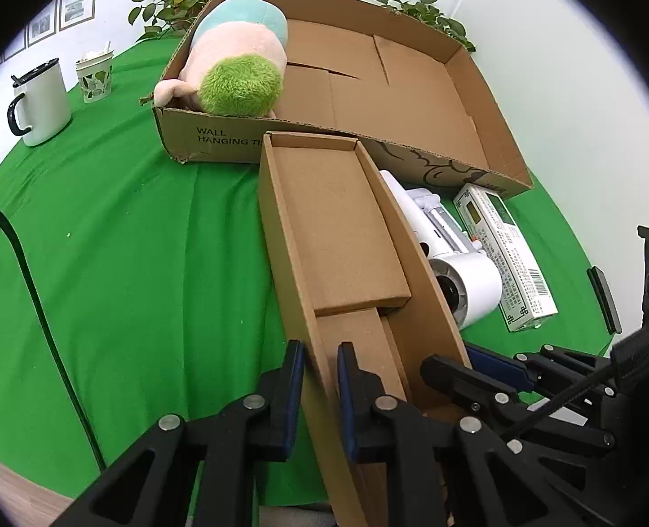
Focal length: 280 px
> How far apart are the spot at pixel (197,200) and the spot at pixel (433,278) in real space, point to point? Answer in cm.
Around 18.6 cm, point to point.
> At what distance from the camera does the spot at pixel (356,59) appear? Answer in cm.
That's 33.3 cm.
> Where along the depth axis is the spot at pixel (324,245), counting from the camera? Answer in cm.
Somewhere near 16.4 cm.
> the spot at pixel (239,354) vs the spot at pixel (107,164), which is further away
The spot at pixel (107,164) is further.
